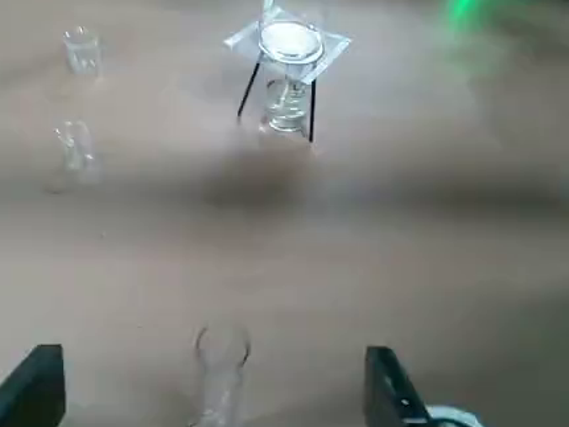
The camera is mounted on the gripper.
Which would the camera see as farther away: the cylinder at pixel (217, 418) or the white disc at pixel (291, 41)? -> white disc
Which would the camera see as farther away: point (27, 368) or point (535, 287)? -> point (535, 287)
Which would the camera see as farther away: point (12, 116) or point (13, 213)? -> point (12, 116)
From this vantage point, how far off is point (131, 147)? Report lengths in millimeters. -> 688
